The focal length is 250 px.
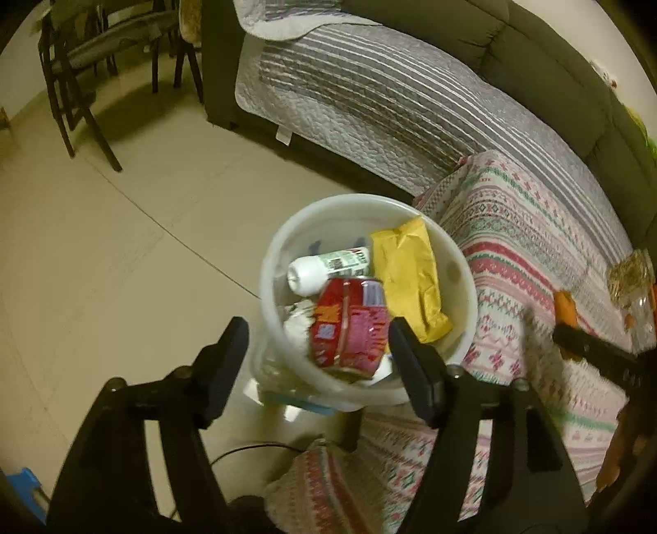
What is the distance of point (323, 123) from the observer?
50.7cm

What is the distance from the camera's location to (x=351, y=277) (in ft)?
0.664

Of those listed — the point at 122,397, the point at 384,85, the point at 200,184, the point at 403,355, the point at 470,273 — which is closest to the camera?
the point at 122,397

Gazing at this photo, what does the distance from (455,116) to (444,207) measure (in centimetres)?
17.6

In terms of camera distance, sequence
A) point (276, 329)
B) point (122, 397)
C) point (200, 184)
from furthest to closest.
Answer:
point (200, 184) → point (276, 329) → point (122, 397)

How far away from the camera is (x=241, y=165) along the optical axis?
641mm

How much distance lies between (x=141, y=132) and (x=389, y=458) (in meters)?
1.067

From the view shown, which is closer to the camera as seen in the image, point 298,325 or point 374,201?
point 298,325

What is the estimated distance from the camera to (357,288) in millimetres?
199

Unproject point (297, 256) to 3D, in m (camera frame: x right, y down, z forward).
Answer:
(-0.020, -0.002, 0.249)

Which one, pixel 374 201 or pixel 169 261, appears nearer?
pixel 374 201

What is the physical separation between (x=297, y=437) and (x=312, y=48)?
745mm

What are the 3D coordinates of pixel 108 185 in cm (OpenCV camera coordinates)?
(-63.1, -21.8, 53.7)

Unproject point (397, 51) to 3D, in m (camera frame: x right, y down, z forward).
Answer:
(0.158, -0.416, 0.360)

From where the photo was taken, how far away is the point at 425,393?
68mm

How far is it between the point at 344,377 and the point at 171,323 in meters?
0.395

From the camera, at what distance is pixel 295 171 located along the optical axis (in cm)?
66.2

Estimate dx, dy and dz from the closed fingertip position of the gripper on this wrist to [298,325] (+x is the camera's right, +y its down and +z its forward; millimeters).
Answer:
(-17, 23, 83)

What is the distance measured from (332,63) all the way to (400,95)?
0.487 feet

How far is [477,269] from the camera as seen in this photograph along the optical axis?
0.727 feet

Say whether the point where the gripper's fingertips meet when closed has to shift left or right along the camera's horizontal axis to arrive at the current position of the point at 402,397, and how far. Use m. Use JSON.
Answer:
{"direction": "right", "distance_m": 0.057}

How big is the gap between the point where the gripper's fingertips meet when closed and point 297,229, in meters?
0.105

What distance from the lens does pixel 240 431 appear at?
0.355 m

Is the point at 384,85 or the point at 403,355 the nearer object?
the point at 403,355

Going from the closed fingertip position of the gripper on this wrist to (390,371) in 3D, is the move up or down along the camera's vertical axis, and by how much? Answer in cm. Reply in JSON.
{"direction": "down", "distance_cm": 6.6}

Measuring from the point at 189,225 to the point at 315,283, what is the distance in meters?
0.431

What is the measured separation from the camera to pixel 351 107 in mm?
451
